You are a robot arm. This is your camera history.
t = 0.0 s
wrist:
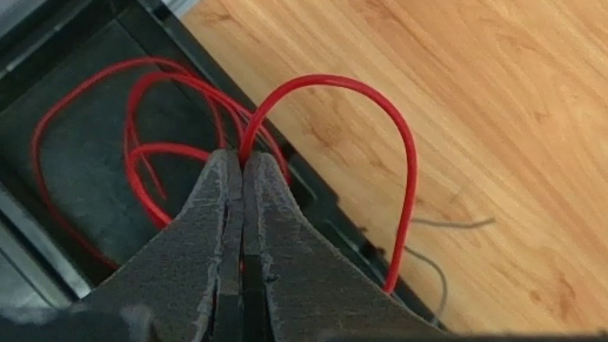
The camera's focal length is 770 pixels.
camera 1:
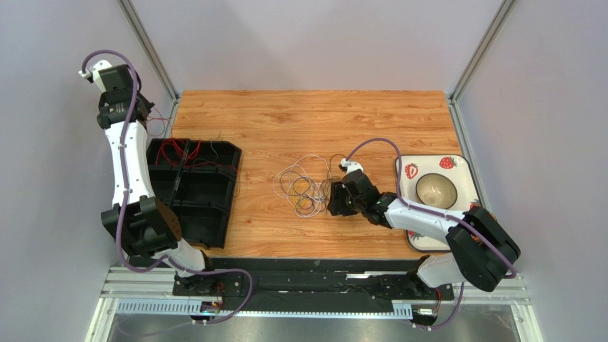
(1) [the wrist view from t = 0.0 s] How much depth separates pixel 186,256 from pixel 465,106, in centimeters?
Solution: 39.0
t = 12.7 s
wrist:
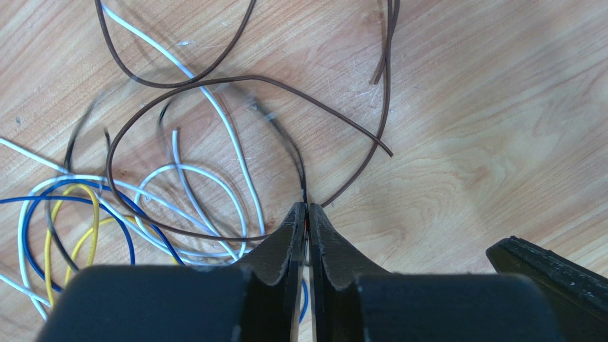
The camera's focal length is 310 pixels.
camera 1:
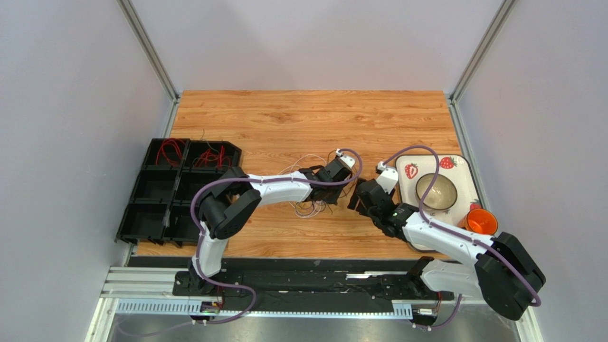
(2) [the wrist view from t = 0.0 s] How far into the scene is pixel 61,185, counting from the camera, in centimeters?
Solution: 41.7
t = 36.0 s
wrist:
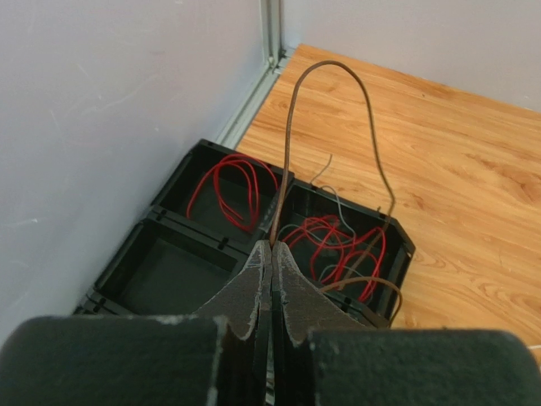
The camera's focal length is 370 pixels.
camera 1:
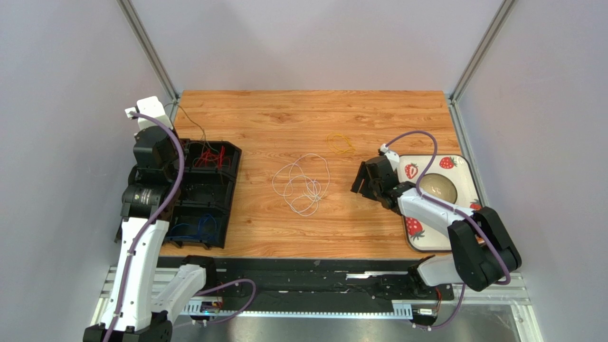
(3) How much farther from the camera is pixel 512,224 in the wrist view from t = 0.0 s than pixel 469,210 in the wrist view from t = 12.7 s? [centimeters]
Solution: 33.3
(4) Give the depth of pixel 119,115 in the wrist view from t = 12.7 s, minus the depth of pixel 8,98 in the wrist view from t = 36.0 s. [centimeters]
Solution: -14.4
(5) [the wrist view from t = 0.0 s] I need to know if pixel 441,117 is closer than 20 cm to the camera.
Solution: nope
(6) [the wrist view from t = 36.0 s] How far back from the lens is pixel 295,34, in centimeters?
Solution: 68.1
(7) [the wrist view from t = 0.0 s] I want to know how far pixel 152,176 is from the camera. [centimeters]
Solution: 42.7
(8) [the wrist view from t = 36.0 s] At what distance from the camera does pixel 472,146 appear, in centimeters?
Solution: 56.8
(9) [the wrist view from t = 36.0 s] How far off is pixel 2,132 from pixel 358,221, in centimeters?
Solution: 37.1
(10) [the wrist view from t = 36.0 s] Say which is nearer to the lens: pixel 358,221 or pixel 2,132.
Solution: pixel 2,132
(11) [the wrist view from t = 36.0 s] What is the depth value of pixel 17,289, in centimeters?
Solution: 36.0
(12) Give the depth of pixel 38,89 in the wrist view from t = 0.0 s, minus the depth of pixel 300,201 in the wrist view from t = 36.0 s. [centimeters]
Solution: -7.4
